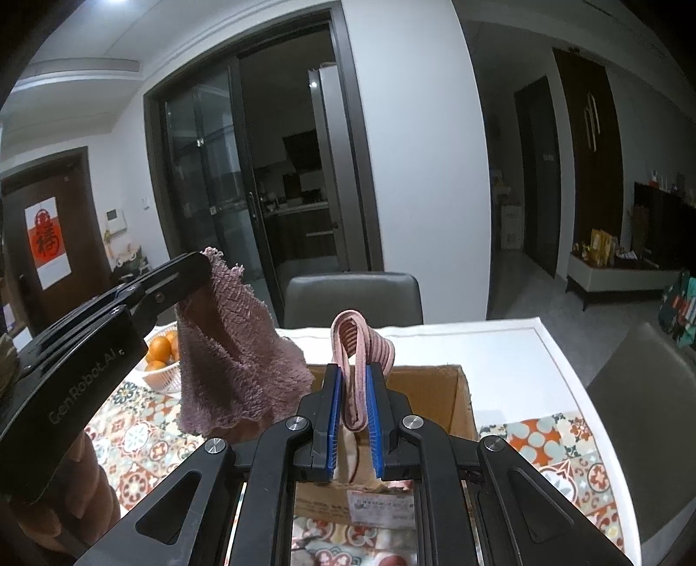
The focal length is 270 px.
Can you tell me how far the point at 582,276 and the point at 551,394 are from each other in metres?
2.00

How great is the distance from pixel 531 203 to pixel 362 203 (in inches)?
98.78

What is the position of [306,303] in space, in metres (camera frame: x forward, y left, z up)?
(0.707, 0.119, -0.010)

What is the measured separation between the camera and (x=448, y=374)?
273 millimetres

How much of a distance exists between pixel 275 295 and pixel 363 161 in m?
1.04

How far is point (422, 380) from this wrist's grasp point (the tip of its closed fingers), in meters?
0.18

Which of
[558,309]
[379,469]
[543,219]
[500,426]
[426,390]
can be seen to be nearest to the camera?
[379,469]

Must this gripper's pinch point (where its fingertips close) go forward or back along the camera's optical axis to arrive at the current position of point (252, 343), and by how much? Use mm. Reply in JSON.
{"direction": "forward", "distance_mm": 31}

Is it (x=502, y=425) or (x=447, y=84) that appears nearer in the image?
(x=502, y=425)

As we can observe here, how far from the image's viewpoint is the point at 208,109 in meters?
1.25

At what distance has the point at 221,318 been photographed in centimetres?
14.3

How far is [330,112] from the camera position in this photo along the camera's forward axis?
1253 mm

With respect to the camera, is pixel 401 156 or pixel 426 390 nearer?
pixel 426 390

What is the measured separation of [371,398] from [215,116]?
1912 millimetres

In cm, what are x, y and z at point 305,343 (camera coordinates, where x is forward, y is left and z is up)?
(61.9, 10.8, -10.1)

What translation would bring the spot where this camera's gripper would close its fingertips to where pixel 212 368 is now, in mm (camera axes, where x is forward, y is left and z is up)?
(2, 79, -2)

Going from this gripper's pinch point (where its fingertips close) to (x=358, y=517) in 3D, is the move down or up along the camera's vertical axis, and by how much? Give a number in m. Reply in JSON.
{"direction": "down", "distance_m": 0.183}

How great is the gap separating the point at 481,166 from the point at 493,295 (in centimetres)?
134.7

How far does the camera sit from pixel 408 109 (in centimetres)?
102.5

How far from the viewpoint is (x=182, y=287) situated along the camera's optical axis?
0.11m

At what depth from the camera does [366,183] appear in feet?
4.11

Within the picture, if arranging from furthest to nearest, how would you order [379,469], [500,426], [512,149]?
[512,149], [500,426], [379,469]

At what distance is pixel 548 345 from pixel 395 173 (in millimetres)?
1043

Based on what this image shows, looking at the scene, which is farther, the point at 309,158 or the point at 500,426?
the point at 309,158

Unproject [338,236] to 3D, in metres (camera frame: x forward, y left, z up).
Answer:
(1.660, 0.083, 0.399)

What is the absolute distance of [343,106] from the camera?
1.17 metres

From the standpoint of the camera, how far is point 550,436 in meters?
0.28
